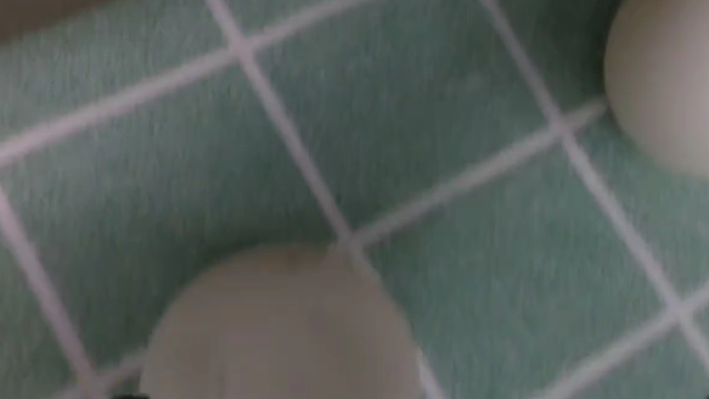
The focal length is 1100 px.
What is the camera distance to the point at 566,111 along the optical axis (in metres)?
0.200

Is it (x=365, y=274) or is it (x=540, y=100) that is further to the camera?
(x=540, y=100)

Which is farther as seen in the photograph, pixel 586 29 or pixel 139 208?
pixel 586 29

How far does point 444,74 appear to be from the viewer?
0.197 metres

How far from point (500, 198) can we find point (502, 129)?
13 mm

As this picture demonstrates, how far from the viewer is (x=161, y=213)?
179 mm

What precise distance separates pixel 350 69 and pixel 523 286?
4.8 cm

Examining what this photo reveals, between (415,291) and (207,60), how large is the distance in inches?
2.08

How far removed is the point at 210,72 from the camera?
7.38 inches

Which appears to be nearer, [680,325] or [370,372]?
[370,372]

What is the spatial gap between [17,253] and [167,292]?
0.023 metres

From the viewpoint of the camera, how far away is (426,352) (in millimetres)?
181

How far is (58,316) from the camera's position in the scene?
171 millimetres

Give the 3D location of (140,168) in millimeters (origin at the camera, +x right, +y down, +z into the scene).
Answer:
(-35, -5, 181)

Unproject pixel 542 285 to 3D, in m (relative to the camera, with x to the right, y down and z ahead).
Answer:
(0.033, 0.015, 0.189)

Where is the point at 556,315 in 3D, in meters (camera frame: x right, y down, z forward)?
(0.035, 0.020, 0.188)

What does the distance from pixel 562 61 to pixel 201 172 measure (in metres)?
0.070

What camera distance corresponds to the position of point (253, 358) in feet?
0.544

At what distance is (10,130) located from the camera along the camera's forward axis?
178mm

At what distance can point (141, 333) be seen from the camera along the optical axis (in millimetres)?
173

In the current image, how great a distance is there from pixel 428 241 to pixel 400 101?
26 millimetres
